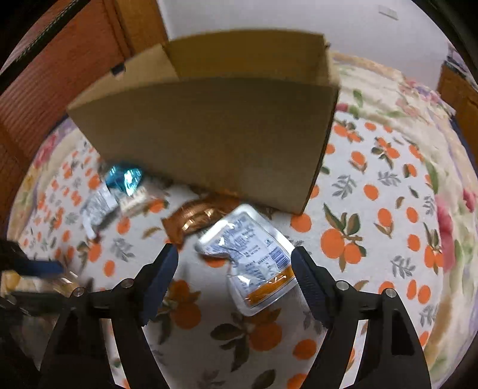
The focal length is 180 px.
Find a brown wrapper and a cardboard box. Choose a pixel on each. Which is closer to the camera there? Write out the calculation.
Brown wrapper: pixel (194, 215), depth: about 16.0 cm
Cardboard box: pixel (233, 111), depth: about 9.2 cm
Depths: 9.2 < 16.0
Closer: cardboard box
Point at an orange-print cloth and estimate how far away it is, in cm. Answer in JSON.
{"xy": [366, 224], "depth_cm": 14.7}
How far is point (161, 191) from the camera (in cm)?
20.3
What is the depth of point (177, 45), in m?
0.252
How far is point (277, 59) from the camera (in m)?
0.229
